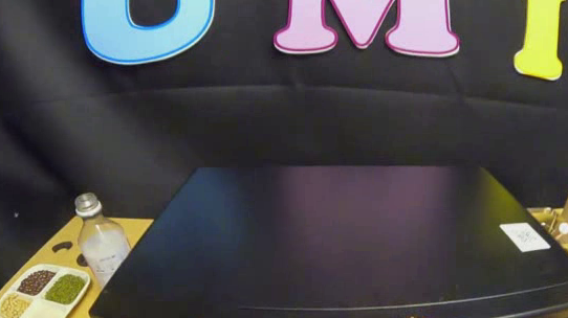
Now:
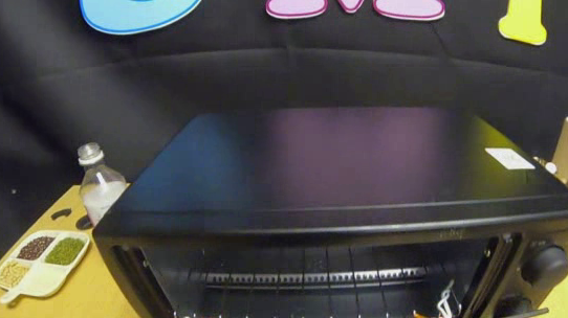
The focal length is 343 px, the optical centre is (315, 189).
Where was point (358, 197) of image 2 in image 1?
[361, 295]
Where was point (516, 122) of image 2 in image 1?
[526, 162]
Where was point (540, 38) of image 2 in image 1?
[555, 72]
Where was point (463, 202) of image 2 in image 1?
[473, 299]
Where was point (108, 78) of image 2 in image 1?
[111, 109]
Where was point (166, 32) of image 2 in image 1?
[170, 64]
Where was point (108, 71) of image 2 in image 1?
[111, 102]
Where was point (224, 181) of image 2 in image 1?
[219, 266]
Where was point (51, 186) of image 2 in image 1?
[52, 217]
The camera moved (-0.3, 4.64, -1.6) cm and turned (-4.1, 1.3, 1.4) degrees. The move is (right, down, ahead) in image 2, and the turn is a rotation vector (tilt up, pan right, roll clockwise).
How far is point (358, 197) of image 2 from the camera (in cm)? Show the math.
Same point in image 1: (361, 295)
Lens distortion: too large to triangulate
Estimated depth ≈ 19.4 cm
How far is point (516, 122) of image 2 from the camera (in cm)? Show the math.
Same point in image 1: (526, 162)
Lens distortion: too large to triangulate
Estimated depth ≈ 71.8 cm
